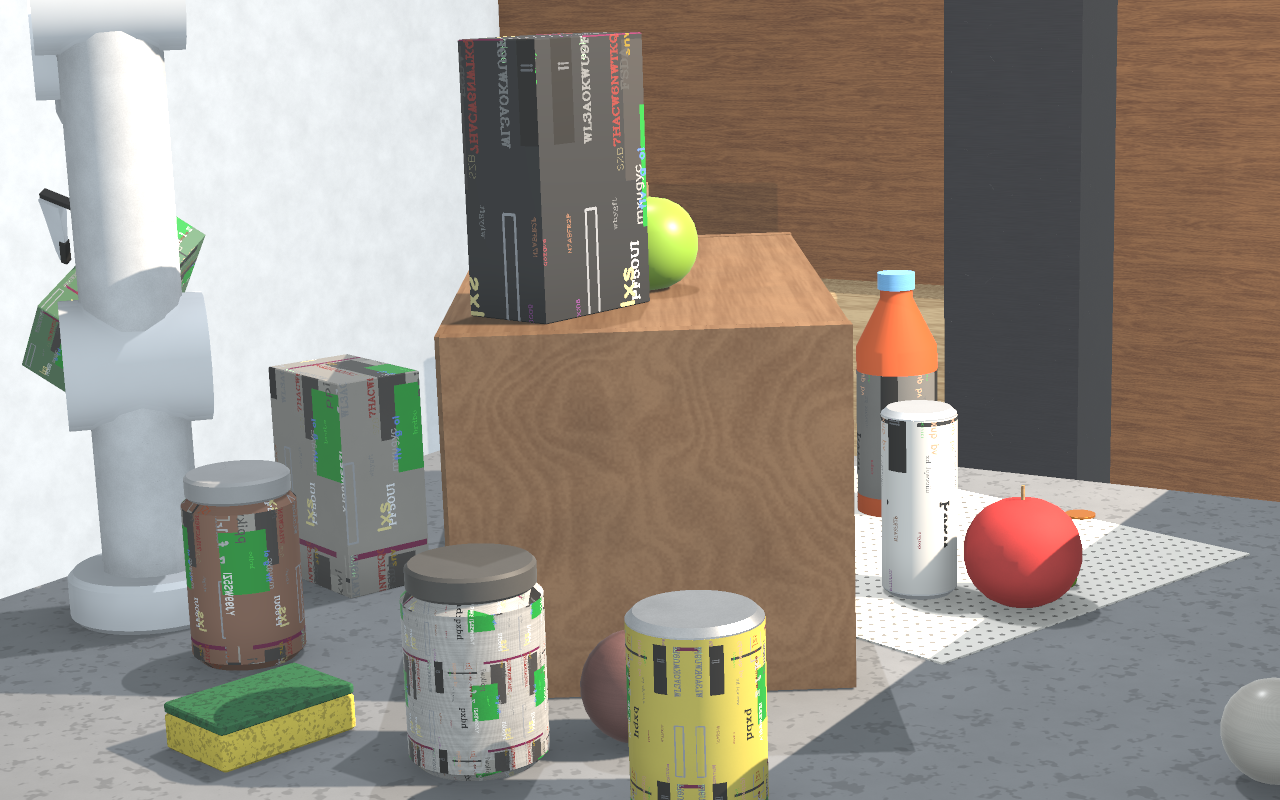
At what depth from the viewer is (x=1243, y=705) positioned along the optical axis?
107.3 centimetres

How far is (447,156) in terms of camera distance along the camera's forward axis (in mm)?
4799

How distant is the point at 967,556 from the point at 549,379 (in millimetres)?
353

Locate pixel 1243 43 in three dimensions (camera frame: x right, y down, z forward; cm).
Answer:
(112.2, -66.3, 375.6)

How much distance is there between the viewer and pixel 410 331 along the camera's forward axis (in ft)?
15.625

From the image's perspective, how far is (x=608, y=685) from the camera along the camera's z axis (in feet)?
3.750

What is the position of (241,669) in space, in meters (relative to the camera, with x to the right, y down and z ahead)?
(-0.260, 0.176, 1.320)

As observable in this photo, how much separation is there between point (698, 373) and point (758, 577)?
132mm

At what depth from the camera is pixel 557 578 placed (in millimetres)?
1233

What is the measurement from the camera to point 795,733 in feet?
3.875

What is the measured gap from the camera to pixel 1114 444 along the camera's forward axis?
4.068 meters

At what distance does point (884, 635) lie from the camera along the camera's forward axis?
1.346 m

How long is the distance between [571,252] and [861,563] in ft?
1.301

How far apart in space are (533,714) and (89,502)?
314.6 centimetres

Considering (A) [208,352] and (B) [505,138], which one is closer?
(B) [505,138]

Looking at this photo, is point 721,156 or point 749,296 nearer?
point 749,296

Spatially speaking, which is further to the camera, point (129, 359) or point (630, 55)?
point (129, 359)
